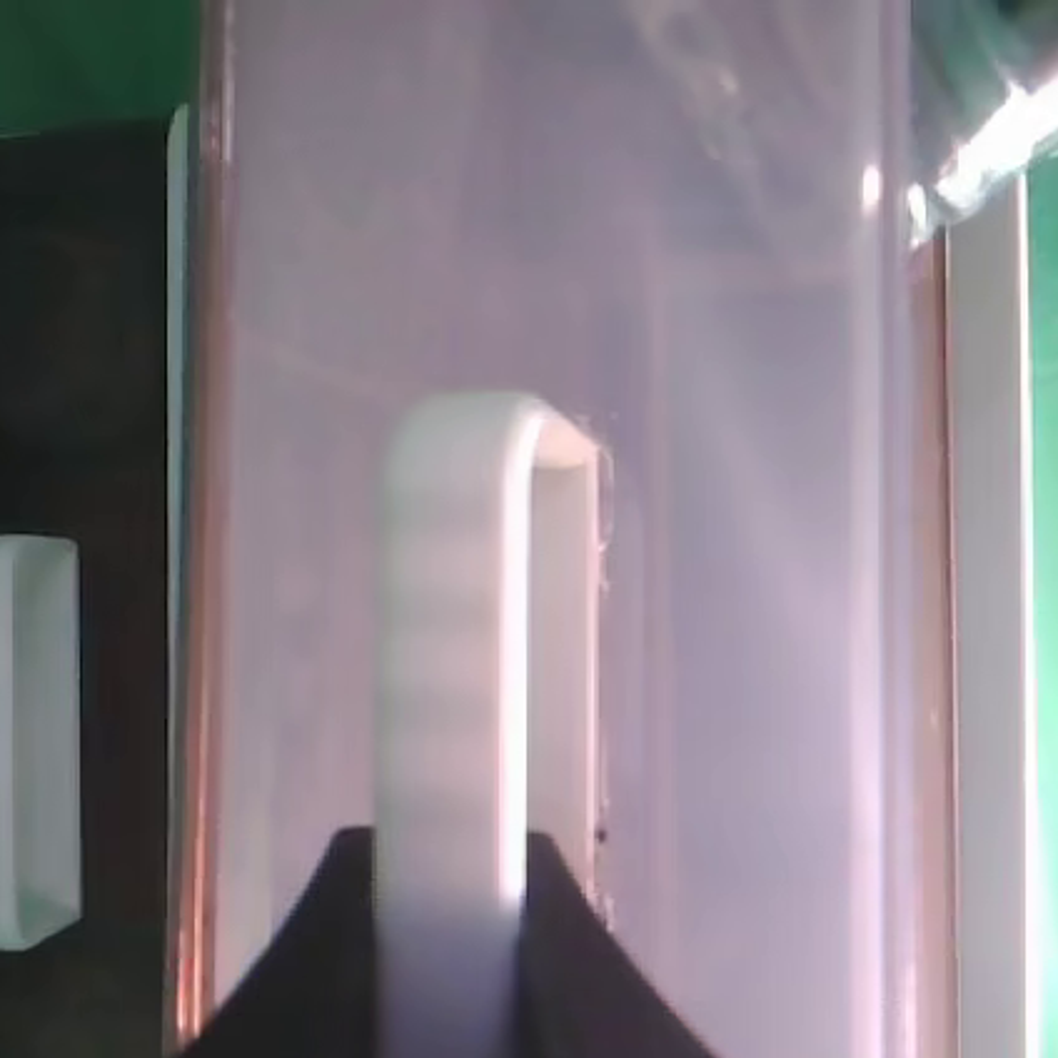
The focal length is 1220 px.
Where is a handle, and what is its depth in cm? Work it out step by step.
Position in the image: (21, 580)
Opposite edges: (23, 537), (23, 949)
Size in the image = 949 − 537 = 412 px
Physical size ≈ 9.6 cm
Distance = focal length × physical size / size in the image = 1220 × 9.6 / 412 = 28.4 cm
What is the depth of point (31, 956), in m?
0.312
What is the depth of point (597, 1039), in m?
0.080
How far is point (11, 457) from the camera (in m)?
0.319
